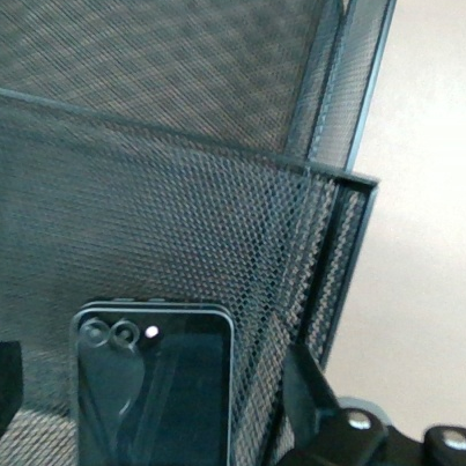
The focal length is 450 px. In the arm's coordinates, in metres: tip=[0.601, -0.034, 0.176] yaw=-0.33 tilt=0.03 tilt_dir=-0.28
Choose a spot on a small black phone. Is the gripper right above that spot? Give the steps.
Small black phone: pixel (152, 383)
Where the gripper would land: (159, 320)
Error right in the image ~ -0.004 m
Error up in the image ~ -0.029 m
Image right, in the arm's axes = (cos(yaw), sin(yaw)) = (cos(-0.33), sin(-0.33)) = (0.946, -0.324)
Image up, in the arm's axes = (-sin(yaw), cos(yaw)) = (0.324, 0.946)
Move = error right * image right + error up * image up = -0.004 * (0.946, -0.324) + (-0.029) * (0.324, 0.946) = (-0.013, -0.026) m
Goal = tip + move = (0.601, -0.034) + (-0.013, -0.026) = (0.588, -0.060) m
Length of the move = sqrt((-0.013)**2 + (-0.026)**2) = 0.029 m
Lined up (within 0.02 m)? 0.029 >= 0.02, so no
